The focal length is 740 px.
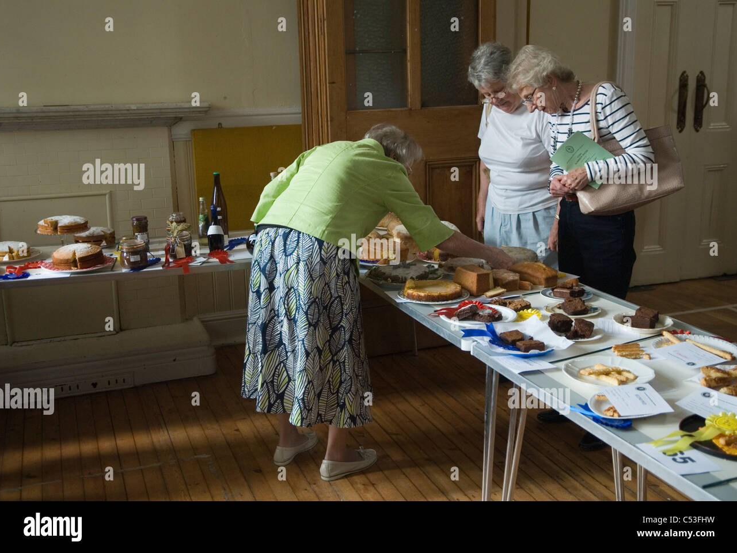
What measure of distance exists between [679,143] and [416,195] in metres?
3.42

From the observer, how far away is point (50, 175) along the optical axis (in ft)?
12.8

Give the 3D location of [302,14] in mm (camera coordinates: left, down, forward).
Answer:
(359, -1425, 4028)

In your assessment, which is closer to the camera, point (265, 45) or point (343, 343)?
point (343, 343)

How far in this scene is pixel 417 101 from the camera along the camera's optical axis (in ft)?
13.2

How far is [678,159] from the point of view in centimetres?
273

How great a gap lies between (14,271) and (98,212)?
1016 millimetres

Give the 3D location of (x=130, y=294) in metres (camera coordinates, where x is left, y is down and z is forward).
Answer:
(1.35, 0.10, 4.20)

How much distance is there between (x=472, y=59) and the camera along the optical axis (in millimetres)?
3265

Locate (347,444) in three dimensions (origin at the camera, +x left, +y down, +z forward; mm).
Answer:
(92, 736, 3244)

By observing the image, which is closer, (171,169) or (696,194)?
(171,169)

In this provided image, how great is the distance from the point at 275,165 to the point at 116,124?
0.90 m

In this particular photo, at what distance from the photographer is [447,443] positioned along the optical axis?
3.25 metres

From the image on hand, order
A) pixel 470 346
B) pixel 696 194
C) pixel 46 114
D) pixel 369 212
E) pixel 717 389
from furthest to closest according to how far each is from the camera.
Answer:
pixel 696 194
pixel 46 114
pixel 369 212
pixel 470 346
pixel 717 389

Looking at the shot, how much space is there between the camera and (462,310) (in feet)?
7.95

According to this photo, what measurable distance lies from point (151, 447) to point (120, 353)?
80 centimetres

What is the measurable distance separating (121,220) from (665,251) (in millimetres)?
3836

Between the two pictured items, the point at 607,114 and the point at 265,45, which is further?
the point at 265,45

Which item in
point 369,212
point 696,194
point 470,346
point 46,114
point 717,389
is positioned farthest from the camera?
point 696,194

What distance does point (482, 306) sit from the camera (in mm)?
2486

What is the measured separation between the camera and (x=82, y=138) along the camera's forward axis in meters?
3.93

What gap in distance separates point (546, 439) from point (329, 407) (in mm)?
1058

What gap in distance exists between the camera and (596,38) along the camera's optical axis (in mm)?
4968
